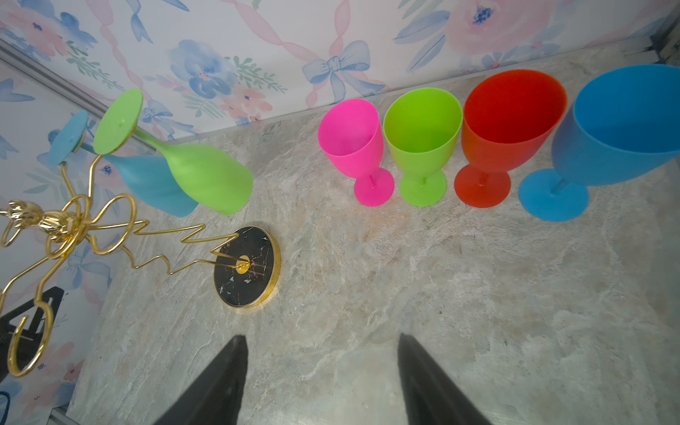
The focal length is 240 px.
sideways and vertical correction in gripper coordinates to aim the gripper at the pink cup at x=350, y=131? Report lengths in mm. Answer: right by 47 mm, up by 29 mm
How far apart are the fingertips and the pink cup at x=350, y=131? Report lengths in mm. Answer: 306 mm
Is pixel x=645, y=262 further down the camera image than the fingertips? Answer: no
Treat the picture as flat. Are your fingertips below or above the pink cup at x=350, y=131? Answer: below
